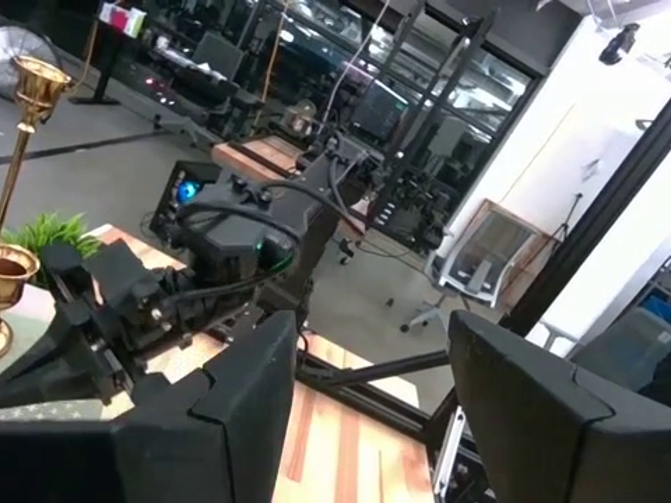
> Find the depth of the surface at (654, 155). Roughly is fine.
around 0.6 m
> camera to the surface at (477, 429) distance pls
Roughly is fine.
around 0.1 m
> How far off is the surface at (654, 155) from the surface at (559, 222)? Roughly is fine.
around 3.5 m
